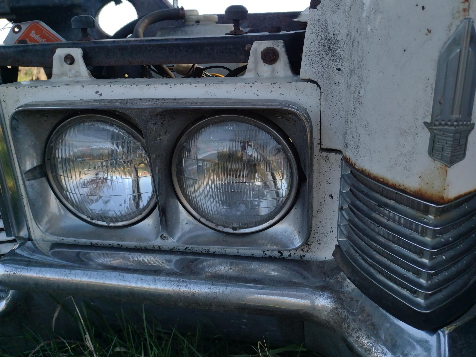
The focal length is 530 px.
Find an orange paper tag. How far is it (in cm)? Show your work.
Position in the image: (38, 35)
Opposite edges: (21, 34), (62, 39)
Size in pixels = sqrt((62 - 21)^2 + (39 - 34)^2) = 41 px
Physical size ≈ 7.0 cm
Depth = focal length * physical size / size in pixels = 530 * 7.0 / 41 = 90.5 cm
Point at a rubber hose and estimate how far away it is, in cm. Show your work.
Position in the image: (156, 19)
Opposite edges: (132, 31), (182, 8)
Size in pixels = sqrt((182 - 132)^2 + (31 - 8)^2) = 55 px
Physical size ≈ 10.6 cm
Depth = focal length * physical size / size in pixels = 530 * 10.6 / 55 = 102.1 cm
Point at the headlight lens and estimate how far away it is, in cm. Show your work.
Position in the image: (235, 174)
Opposite edges: (177, 147), (293, 200)
Size in pixels = sqrt((293 - 177)^2 + (200 - 147)^2) = 128 px
Physical size ≈ 15.8 cm
Depth = focal length * physical size / size in pixels = 530 * 15.8 / 128 = 65.4 cm
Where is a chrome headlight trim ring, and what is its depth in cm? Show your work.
Position in the image: (257, 125)
Opposite edges: (173, 152), (298, 184)
Size in pixels = sqrt((298 - 173)^2 + (184 - 152)^2) = 129 px
Physical size ≈ 15.9 cm
Depth = focal length * physical size / size in pixels = 530 * 15.9 / 129 = 65.3 cm
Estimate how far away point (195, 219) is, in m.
0.692
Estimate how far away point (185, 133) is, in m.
0.657
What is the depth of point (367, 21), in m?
0.526
